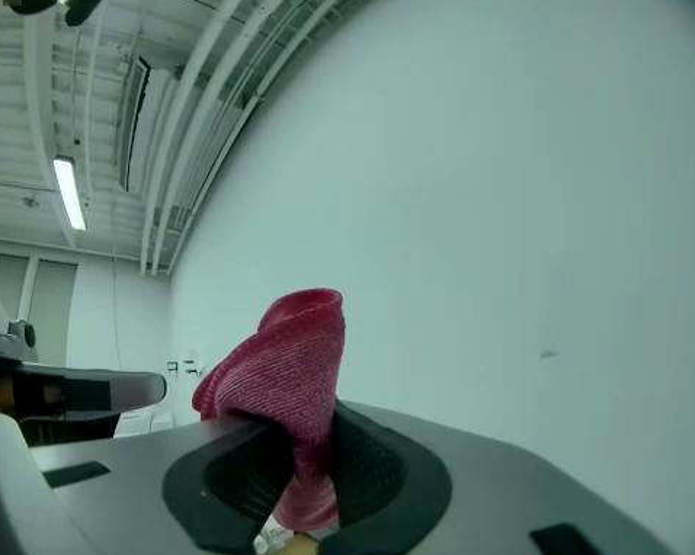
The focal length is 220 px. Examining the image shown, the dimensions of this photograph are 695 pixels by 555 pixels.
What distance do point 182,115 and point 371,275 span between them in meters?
1.67

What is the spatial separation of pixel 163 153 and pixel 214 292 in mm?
1132

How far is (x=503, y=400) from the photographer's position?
0.29 meters

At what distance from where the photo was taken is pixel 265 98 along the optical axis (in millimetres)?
1208

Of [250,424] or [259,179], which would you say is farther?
[259,179]

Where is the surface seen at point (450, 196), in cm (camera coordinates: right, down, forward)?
(20.1, -15.6, 40.8)

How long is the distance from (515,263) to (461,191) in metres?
0.17

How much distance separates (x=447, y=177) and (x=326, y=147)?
1.460 ft

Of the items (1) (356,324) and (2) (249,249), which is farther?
(2) (249,249)

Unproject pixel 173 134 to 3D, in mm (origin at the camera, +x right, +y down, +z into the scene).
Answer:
(-1161, -1030, 1095)

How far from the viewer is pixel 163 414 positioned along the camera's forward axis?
1.28 meters

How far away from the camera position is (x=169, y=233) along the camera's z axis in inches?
84.79

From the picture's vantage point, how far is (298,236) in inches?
28.07

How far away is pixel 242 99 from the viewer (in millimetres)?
1101

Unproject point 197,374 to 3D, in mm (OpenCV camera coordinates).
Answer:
(-1138, 746, 1355)

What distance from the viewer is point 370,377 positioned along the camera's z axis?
457mm

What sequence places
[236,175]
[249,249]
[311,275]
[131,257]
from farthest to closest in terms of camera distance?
[131,257] > [236,175] > [249,249] > [311,275]

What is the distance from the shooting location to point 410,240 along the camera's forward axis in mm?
452

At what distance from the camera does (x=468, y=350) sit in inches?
13.61

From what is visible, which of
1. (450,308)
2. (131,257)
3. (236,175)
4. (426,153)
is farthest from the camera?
(131,257)

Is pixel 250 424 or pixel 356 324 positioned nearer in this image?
pixel 250 424

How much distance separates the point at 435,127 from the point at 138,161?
7.091ft

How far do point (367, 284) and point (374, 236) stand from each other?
11.3cm
